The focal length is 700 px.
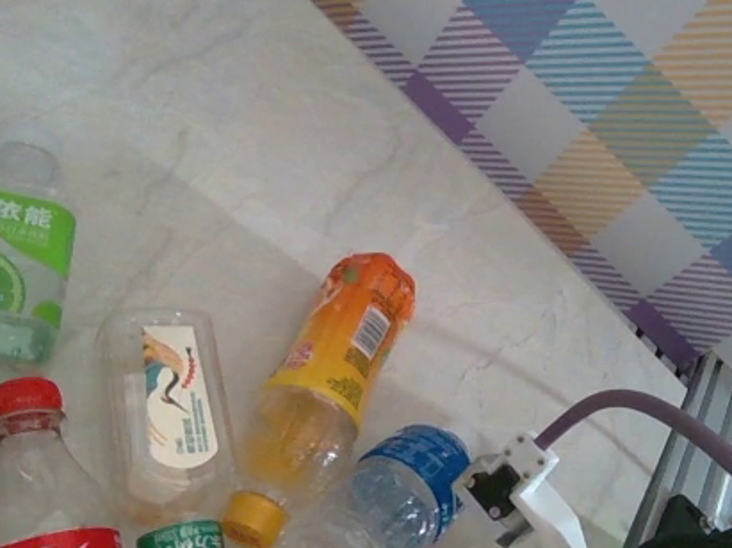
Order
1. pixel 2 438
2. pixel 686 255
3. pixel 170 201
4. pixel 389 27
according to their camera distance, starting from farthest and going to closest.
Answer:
pixel 389 27, pixel 686 255, pixel 170 201, pixel 2 438

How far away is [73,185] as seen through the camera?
469 millimetres

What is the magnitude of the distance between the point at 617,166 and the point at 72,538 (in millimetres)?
589

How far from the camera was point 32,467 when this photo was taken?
12.85 inches

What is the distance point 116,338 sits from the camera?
0.363m

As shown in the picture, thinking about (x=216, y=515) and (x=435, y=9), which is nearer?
(x=216, y=515)

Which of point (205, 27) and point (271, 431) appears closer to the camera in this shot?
point (271, 431)

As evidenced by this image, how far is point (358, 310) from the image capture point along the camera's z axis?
17.15 inches

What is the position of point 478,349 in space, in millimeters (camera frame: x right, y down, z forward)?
(91, 61, 555)

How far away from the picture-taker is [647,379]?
63.7 cm

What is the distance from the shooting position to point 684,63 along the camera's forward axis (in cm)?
61.7

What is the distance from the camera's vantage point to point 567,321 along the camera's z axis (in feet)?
2.064

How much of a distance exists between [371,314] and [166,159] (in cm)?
19.4

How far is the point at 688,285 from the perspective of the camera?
0.702 meters

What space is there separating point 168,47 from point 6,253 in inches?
11.08

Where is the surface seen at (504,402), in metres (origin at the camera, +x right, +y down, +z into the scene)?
(0.109, 0.101, 0.535)

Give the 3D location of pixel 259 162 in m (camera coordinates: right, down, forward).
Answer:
(-0.081, -0.084, 0.558)

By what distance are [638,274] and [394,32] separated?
368mm

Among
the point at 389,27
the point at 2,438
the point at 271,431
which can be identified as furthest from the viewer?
the point at 389,27

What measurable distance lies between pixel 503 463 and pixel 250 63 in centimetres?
43.1

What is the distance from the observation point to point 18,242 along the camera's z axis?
36.5 centimetres

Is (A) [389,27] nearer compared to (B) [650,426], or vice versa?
(B) [650,426]

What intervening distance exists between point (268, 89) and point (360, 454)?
1.063 feet
